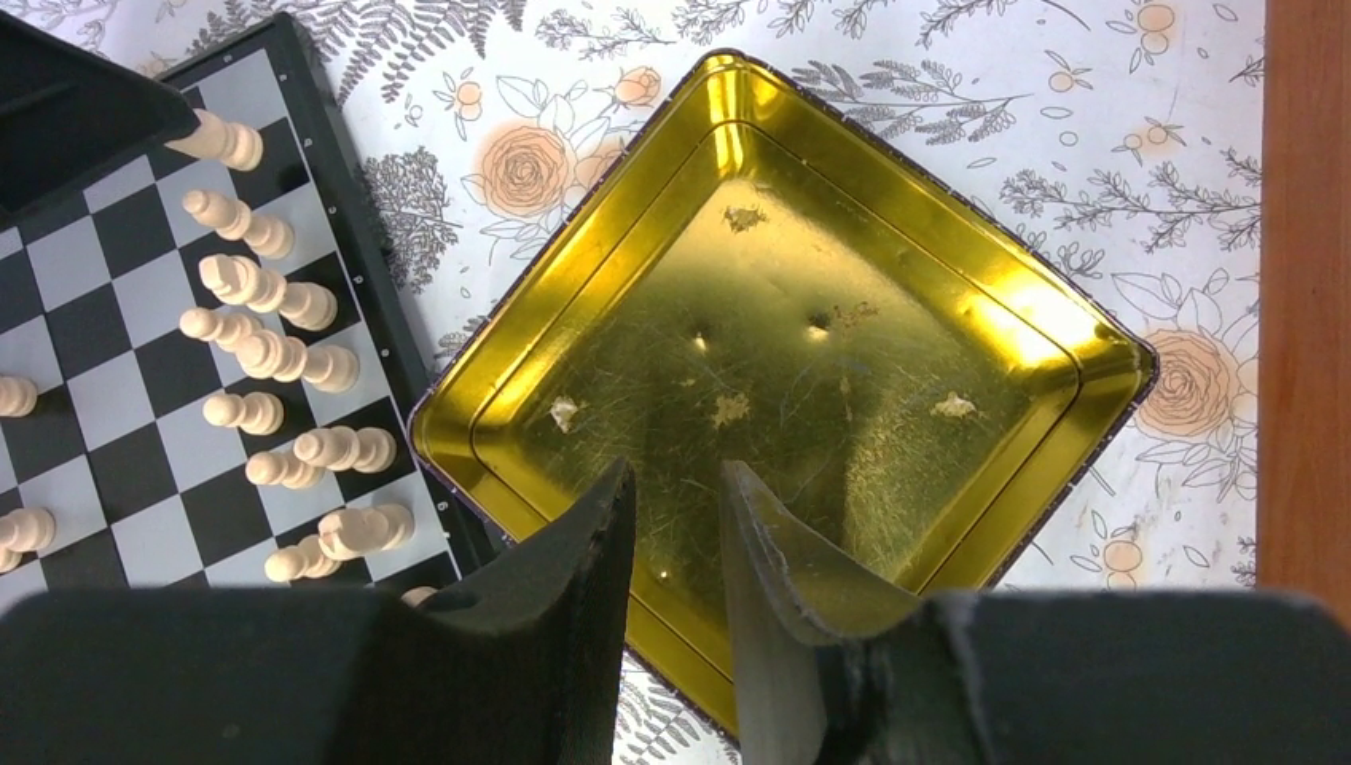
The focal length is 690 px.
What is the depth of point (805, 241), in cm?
26.3
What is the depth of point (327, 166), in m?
0.277
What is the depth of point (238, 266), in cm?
22.4
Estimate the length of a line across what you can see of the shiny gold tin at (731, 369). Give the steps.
Physical size ≈ 17.3 cm
Edge pixels: (563, 231), (987, 579)
Size in pixels = √((987 - 563)² + (579 - 231)²) = 549 px
